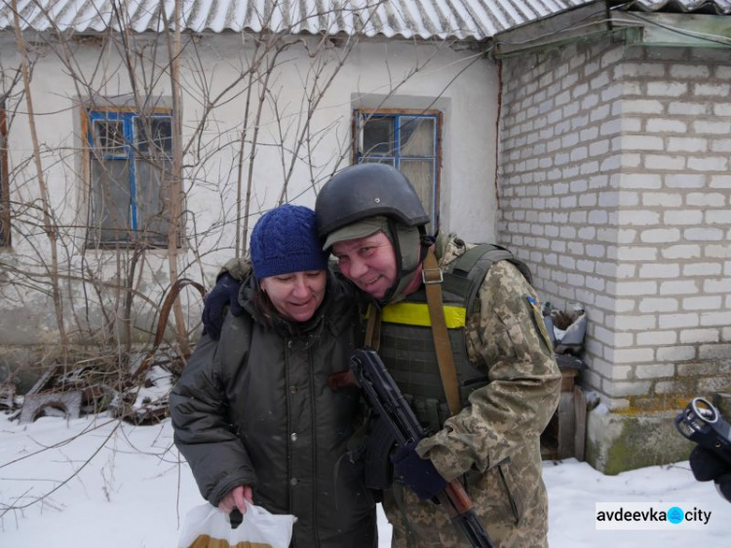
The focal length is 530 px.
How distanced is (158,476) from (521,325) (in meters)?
2.74

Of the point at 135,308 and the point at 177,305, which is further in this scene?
the point at 135,308

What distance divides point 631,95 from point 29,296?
4.88 meters

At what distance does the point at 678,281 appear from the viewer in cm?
340

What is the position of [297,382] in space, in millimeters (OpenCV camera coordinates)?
(-205, 328, 1587)

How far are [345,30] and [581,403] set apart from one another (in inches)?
131

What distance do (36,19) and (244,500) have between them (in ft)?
14.5

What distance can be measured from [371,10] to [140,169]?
8.13 feet

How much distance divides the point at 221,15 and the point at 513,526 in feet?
14.5

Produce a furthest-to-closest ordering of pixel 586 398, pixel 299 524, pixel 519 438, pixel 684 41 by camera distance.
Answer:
1. pixel 586 398
2. pixel 684 41
3. pixel 299 524
4. pixel 519 438

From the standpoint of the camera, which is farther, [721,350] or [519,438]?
[721,350]

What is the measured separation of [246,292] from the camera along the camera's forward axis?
5.32 feet

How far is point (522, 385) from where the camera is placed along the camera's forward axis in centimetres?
138

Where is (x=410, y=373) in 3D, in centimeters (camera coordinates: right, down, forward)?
(14, 31, 161)

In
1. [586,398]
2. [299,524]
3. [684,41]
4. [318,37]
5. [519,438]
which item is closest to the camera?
[519,438]

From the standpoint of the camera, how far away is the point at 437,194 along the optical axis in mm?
5051

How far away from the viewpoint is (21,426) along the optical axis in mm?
3783

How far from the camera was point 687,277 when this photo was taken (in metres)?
3.41

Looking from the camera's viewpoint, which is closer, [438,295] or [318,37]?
[438,295]

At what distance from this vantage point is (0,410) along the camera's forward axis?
409cm

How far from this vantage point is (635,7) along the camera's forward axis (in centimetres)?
289

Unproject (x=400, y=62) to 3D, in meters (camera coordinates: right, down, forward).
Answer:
(0.30, -1.86, 4.62)

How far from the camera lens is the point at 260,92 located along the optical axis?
14.4 feet
